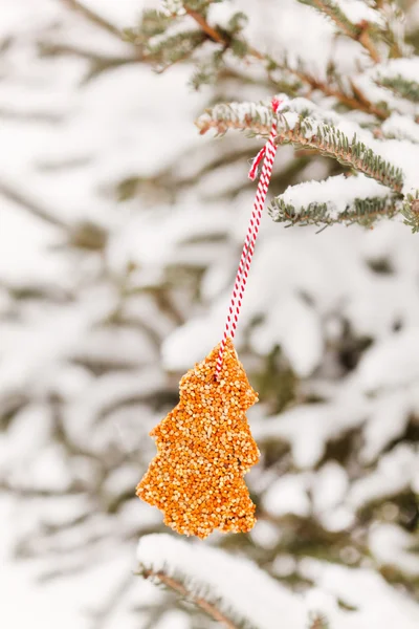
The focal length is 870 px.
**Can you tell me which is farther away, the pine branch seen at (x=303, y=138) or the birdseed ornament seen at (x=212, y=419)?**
the birdseed ornament

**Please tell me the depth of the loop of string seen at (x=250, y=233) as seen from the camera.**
about 39.0cm

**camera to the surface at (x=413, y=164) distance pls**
about 36.8cm

